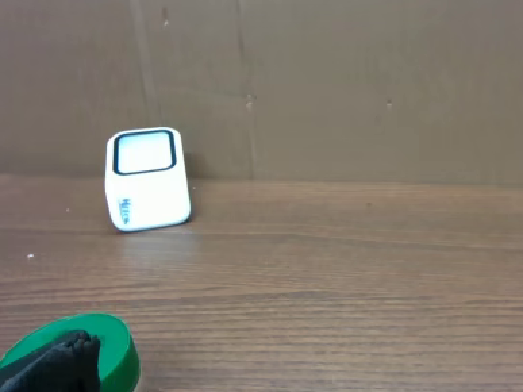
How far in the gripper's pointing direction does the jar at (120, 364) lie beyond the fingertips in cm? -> 9.6 centimetres
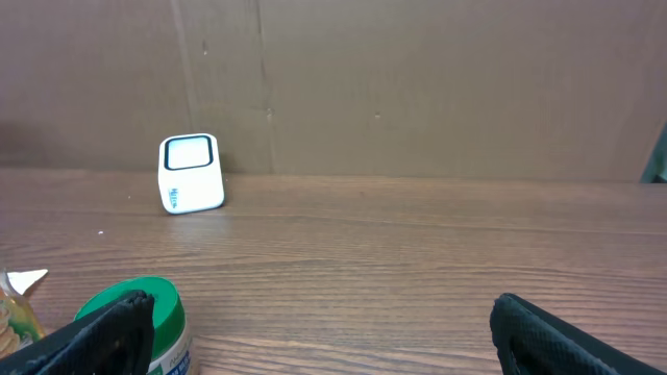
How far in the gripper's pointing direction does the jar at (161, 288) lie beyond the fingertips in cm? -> 12.2 centimetres
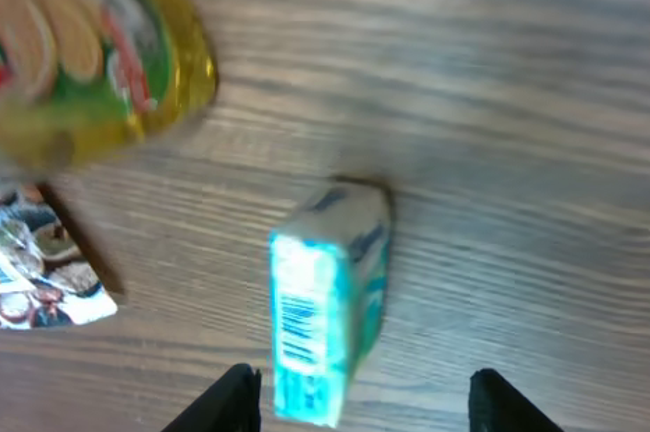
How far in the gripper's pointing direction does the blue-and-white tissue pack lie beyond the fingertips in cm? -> 4.3 centimetres
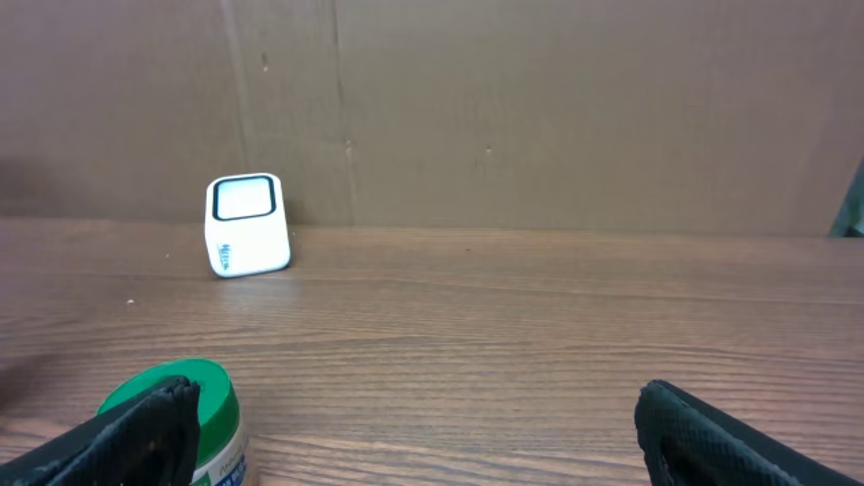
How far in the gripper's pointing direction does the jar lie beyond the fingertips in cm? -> 8.8 centimetres
